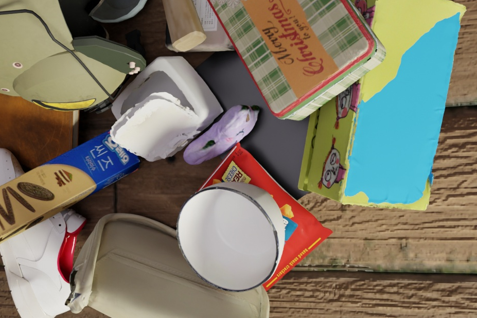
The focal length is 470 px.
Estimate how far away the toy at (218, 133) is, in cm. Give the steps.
Opposite edges: (190, 164), (256, 105)
Physical size ≈ 10.2 cm
Size in the image = √((256 − 190)² + (164 − 105)²) = 89 px
Distance from the camera = focal length × physical size ÷ size in the image = 470 × 10.2 ÷ 89 = 53.9 cm
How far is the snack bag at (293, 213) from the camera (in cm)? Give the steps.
Opposite edges: (211, 173), (300, 261)
Physical size ≈ 14.9 cm
Size in the image = √((300 − 211)² + (261 − 173)²) = 125 px
Distance from the camera = focal length × physical size ÷ size in the image = 470 × 14.9 ÷ 125 = 56.0 cm
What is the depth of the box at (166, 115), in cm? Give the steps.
Opposite edges: (120, 146), (199, 75)
Physical size ≈ 12.2 cm
Size in the image = √((199 − 120)² + (146 − 75)²) = 106 px
Distance from the camera = focal length × physical size ÷ size in the image = 470 × 12.2 ÷ 106 = 54.1 cm
